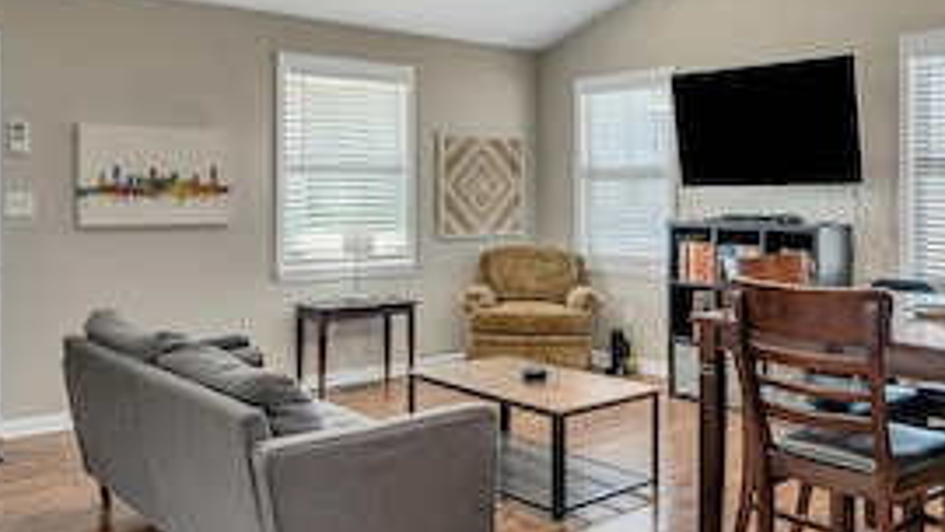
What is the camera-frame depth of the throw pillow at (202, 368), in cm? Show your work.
Edge pixels: (159, 356), (234, 388)
Actual size across the view ≈ 25.1 cm
Size in pixels = √((234 - 159)² + (388 - 356)²) = 82 px
Focal length ≈ 1050 px
Depth = focal length · actual size / size in pixels = 1050 · 25.1 / 82 = 321.4 cm
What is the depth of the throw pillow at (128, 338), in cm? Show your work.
Edge pixels: (88, 315), (177, 346)
Actual size across the view ≈ 32.7 cm
Size in pixels = √((177 - 88)² + (346 - 315)²) = 94 px
Depth = focal length · actual size / size in pixels = 1050 · 32.7 / 94 = 365.3 cm
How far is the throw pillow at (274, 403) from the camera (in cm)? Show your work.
Edge pixels: (233, 366), (317, 430)
Actual size across the view ≈ 29.5 cm
Size in pixels = √((317 - 233)² + (430 - 366)²) = 106 px
Depth = focal length · actual size / size in pixels = 1050 · 29.5 / 106 = 292.2 cm
